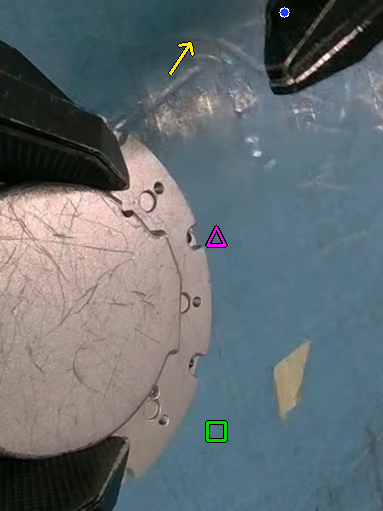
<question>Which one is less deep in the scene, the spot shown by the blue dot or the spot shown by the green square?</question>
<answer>spot shown by the blue dot</answer>
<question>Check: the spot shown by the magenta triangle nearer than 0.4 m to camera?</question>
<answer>Yep</answer>
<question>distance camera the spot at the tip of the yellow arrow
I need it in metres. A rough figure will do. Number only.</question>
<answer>0.17</answer>
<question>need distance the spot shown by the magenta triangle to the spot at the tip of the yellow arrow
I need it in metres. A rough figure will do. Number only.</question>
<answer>0.07</answer>
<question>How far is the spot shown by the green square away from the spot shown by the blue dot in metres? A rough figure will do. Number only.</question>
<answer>0.15</answer>
